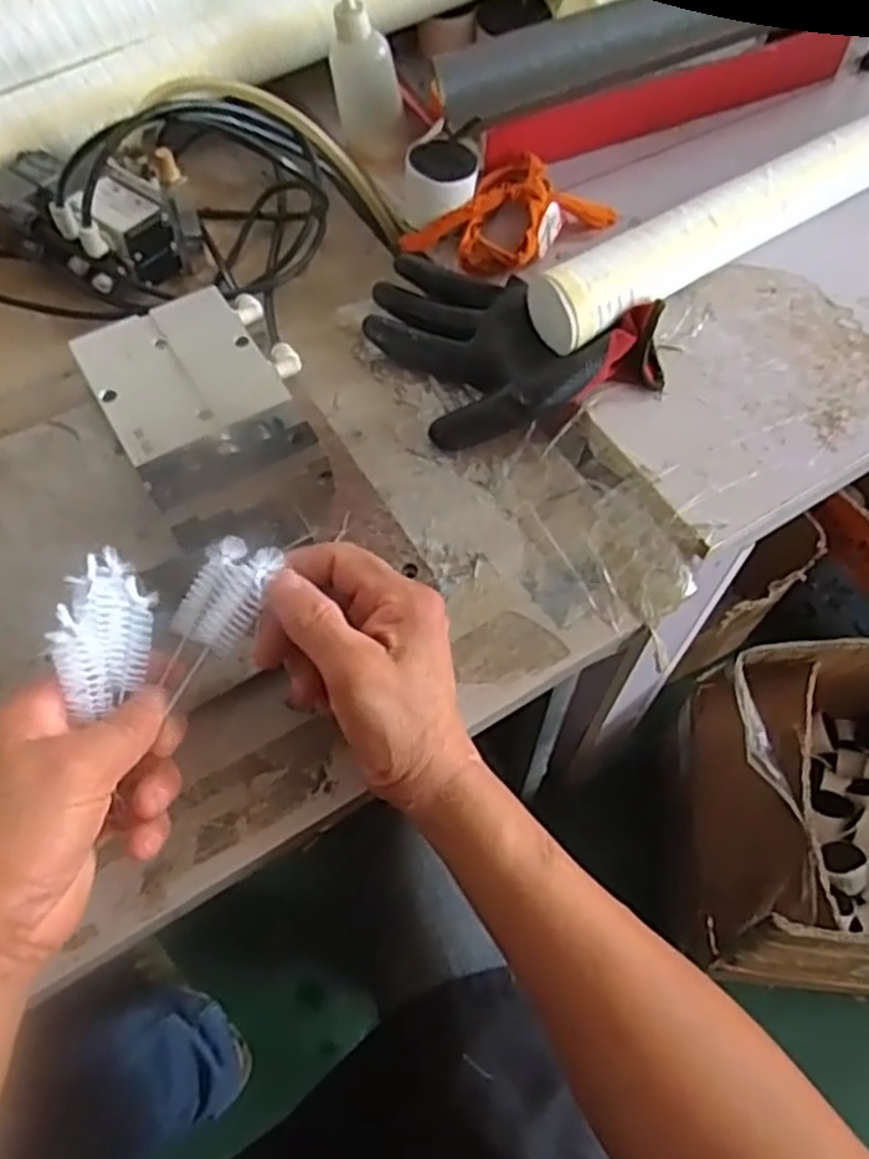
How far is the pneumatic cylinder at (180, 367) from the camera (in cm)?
49.0
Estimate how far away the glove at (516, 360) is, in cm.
51.6
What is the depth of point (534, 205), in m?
0.56
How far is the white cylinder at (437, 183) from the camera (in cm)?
56.6
